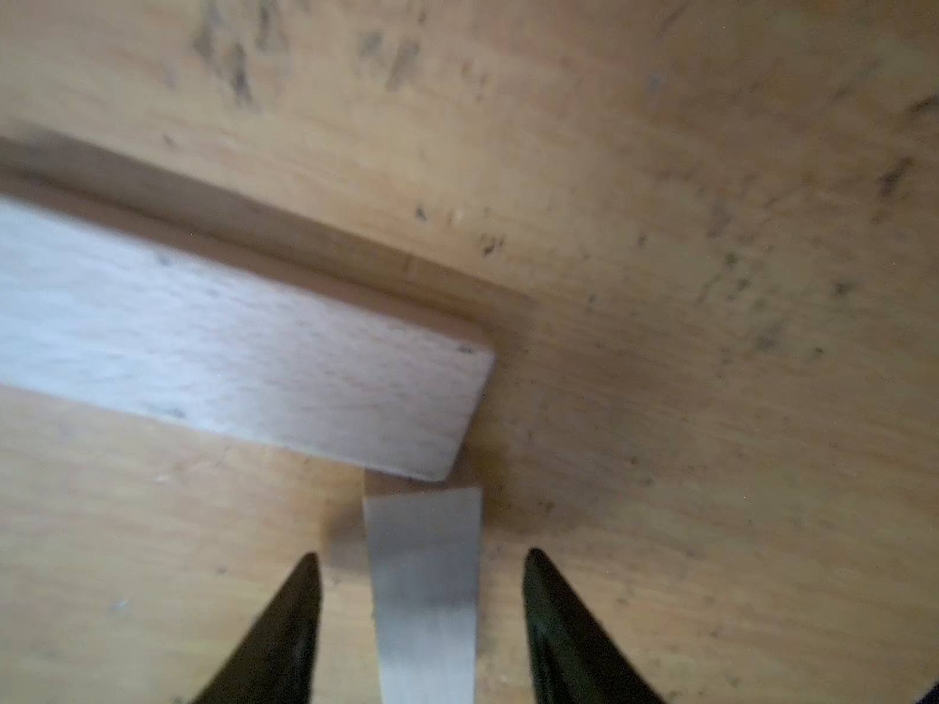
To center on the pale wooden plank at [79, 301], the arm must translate left.
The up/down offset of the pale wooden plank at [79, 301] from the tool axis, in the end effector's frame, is 6.6 centimeters up.
